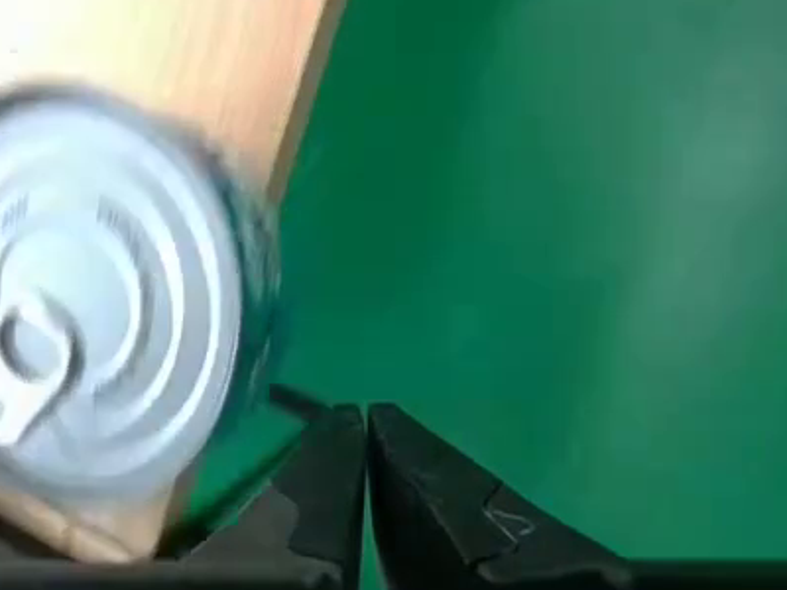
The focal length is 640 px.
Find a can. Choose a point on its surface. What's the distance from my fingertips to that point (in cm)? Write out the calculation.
Where the fingertips would meet: at (365, 430), depth ≈ 11.0 cm
Can: at (85, 246), depth ≈ 12.3 cm
Forward = object depth - fingertip depth = 12.3 - 11.0 = 1.3 cm
Right of the fingertips ≈ -5.3 cm
Down from the fingertips ≈ -3.3 cm
Distance = √(forward² + right² + down²) = √(1.3² + (-5.3)² + (-3.3)²) = 6.4 cm
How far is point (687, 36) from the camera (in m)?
0.235
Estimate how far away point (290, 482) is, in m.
0.074
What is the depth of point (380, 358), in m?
0.290
